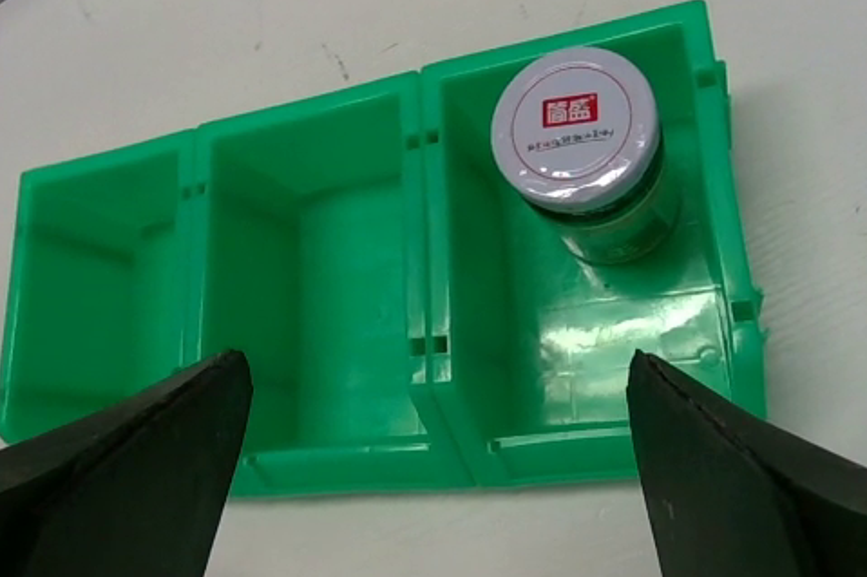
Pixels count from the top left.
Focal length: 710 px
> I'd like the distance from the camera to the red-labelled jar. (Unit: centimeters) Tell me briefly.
25.3cm or so.
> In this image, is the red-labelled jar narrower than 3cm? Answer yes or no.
no
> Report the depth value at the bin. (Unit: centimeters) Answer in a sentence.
It's about 32.6cm away.
